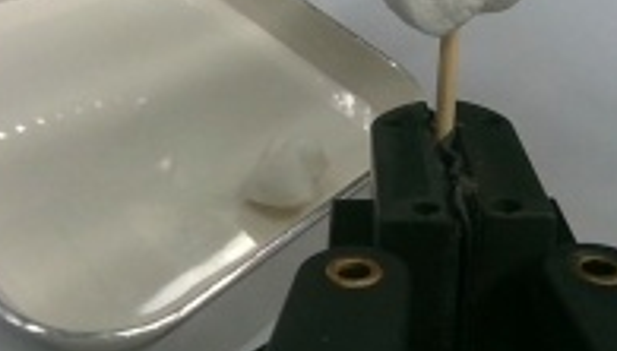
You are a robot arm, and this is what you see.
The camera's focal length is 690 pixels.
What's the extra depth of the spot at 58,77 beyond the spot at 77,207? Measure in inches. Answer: Looks like 1.3 inches.
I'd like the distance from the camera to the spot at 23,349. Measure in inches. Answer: The camera is 6.6 inches from the spot at 23,349.
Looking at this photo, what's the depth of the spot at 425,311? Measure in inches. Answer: Approximately 3.2 inches.
